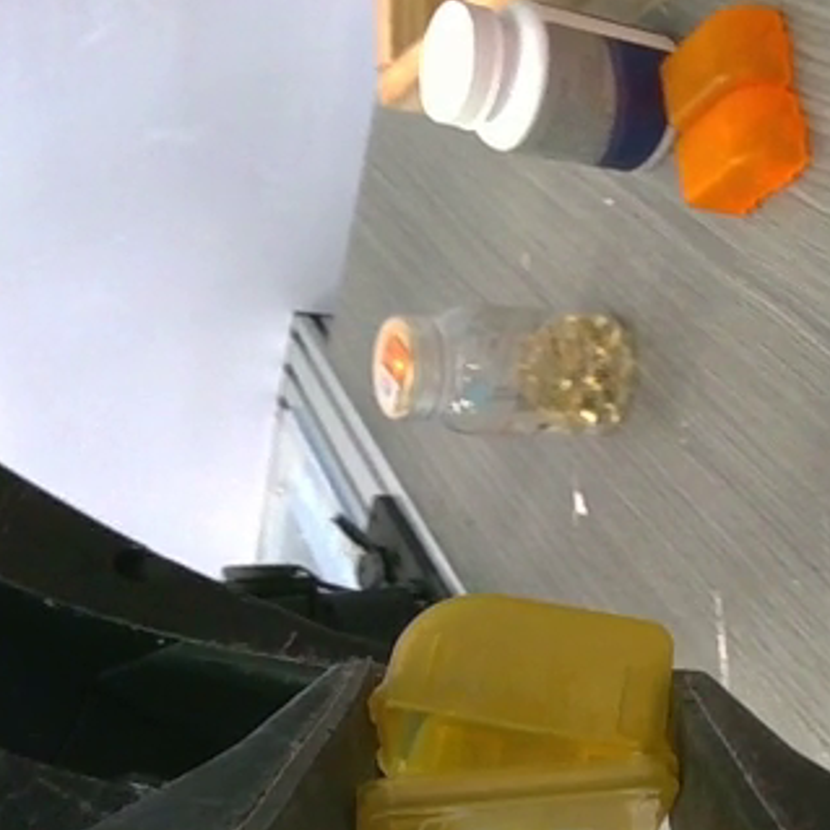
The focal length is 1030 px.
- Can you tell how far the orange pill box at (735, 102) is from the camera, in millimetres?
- About 323mm.
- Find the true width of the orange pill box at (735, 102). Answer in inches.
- About 1.7in.
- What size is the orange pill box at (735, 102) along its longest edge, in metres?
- About 0.064m.
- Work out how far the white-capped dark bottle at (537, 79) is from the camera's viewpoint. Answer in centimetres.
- About 34.1cm.
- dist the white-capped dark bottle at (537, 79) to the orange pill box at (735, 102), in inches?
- About 2.6in.
